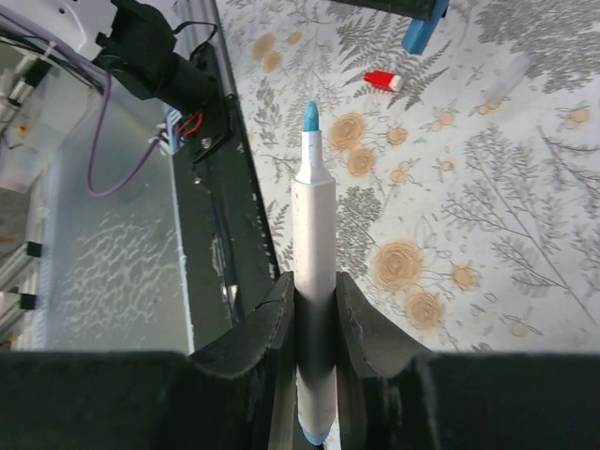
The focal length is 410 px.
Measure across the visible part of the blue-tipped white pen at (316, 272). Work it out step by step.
Real span ≈ 1.2 cm
Edge pixels: (294, 273), (335, 272)
Apparent span = √((335 - 294)² + (273 - 272)²) = 41 px
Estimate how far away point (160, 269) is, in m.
0.501
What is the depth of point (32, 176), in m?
0.903
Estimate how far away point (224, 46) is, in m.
0.578
